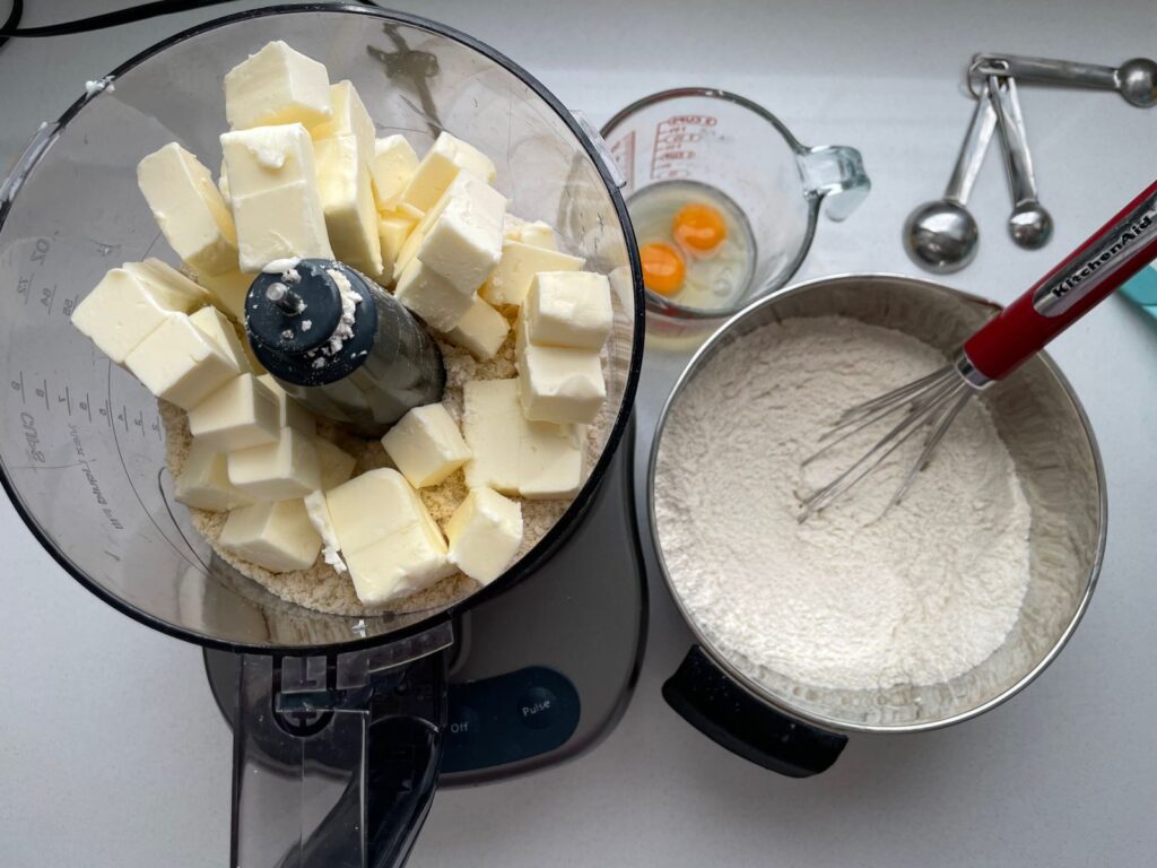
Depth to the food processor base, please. It's 569 mm away.
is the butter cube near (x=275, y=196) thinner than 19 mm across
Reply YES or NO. NO
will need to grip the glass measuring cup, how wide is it About 122 mm across.
